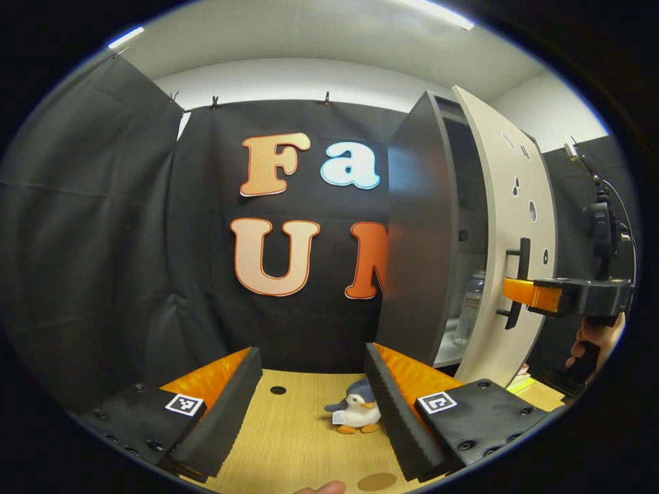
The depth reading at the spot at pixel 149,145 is 56.4 cm.
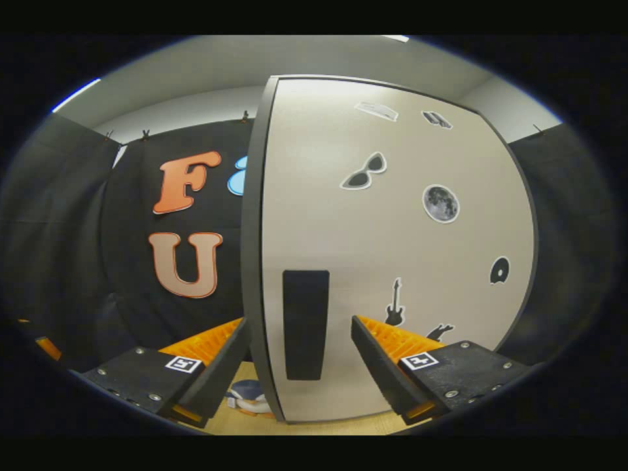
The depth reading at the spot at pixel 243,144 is 75.2 cm.
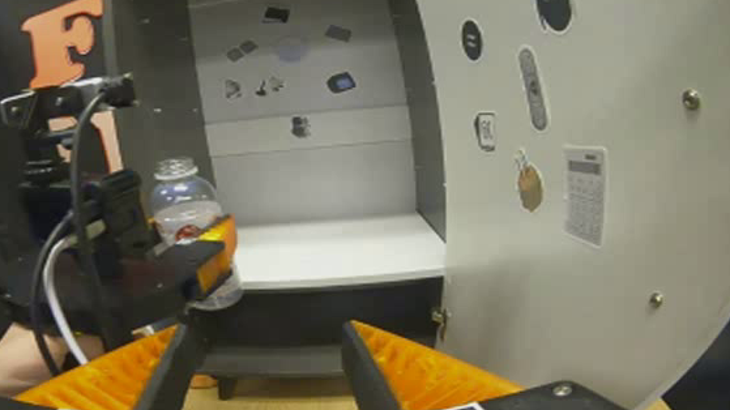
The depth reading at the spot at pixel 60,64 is 64.7 cm.
